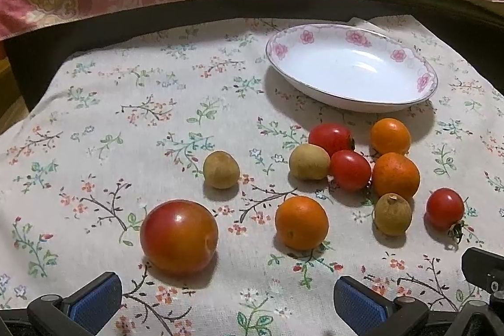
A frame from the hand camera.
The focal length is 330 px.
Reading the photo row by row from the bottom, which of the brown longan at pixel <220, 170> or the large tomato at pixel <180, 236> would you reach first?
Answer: The large tomato.
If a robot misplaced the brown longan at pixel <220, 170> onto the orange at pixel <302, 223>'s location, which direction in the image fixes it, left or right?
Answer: Left.
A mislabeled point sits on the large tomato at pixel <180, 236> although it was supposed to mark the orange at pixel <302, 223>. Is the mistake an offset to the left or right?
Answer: Left.
